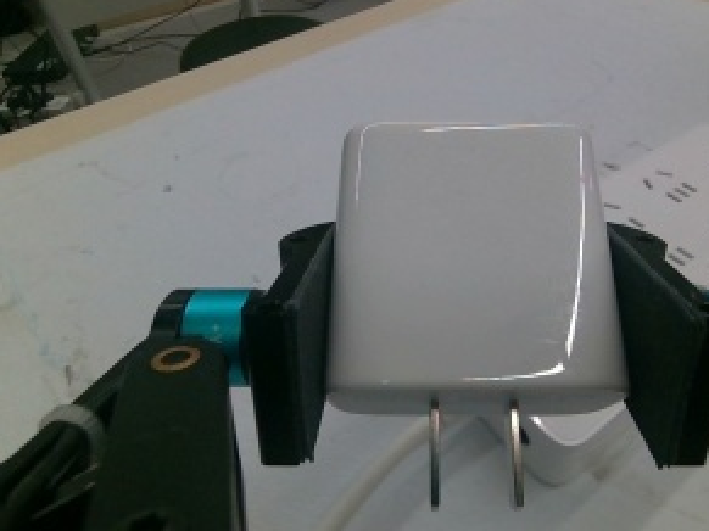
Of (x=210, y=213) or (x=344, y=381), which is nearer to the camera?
(x=344, y=381)

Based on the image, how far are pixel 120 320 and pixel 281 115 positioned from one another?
18.8cm

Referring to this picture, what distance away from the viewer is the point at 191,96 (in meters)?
0.412

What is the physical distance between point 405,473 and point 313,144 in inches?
8.92

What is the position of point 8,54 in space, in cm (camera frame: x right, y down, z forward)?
(-129.9, -80.0, 215.5)

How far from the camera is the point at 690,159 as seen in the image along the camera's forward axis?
0.846ft

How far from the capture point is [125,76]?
1950 mm

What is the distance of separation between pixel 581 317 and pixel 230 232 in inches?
9.30

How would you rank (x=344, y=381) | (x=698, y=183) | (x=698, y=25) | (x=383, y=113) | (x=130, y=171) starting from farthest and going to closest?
(x=698, y=25)
(x=383, y=113)
(x=130, y=171)
(x=698, y=183)
(x=344, y=381)

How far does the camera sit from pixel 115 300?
0.879ft

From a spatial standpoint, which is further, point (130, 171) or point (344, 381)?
point (130, 171)

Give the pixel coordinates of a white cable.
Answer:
[366, 483]

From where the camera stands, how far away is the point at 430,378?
85 mm

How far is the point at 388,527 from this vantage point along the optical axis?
18.0 centimetres

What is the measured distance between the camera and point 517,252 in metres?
0.091

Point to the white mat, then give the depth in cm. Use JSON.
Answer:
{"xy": [147, 210], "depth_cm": 31.6}

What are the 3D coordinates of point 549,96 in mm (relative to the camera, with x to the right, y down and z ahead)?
(143, -125, 373)

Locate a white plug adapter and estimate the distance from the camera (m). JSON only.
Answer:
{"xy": [464, 269], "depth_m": 0.091}

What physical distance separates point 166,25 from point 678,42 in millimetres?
2227

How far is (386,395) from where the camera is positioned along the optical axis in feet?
0.286
